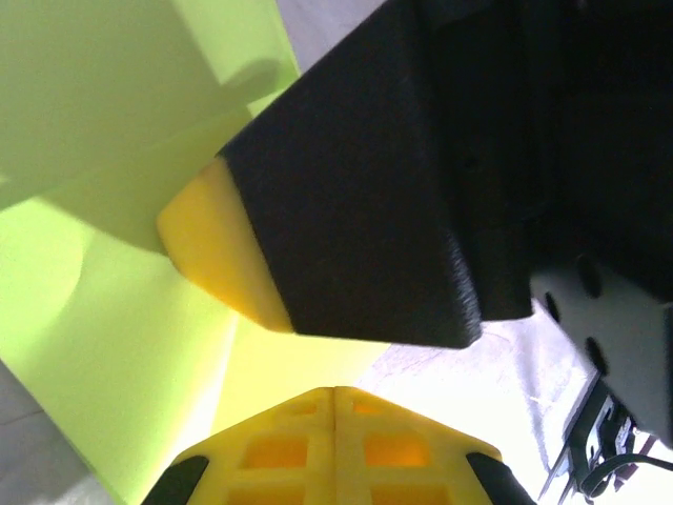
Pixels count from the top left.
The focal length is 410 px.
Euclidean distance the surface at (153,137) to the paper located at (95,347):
0.049 metres
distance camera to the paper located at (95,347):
0.090 metres
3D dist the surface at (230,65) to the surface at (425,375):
0.134 metres
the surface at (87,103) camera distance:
0.087 metres
